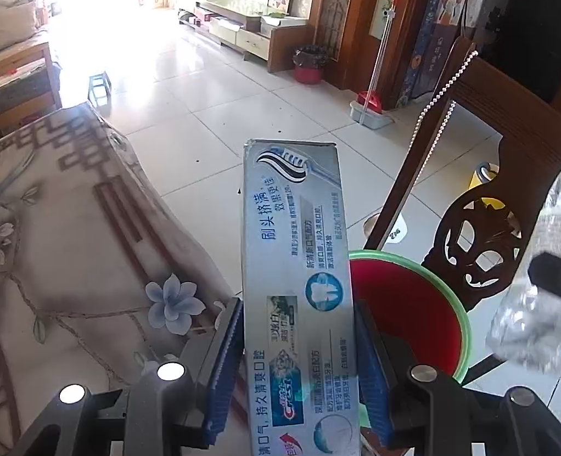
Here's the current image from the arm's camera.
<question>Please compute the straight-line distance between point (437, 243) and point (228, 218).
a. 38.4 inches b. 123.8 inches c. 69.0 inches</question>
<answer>a</answer>
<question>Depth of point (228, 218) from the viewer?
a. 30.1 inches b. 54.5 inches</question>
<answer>b</answer>
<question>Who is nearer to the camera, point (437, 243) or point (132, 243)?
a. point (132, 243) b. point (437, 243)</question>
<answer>a</answer>
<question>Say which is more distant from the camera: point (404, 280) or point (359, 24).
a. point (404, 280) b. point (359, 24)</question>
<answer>b</answer>
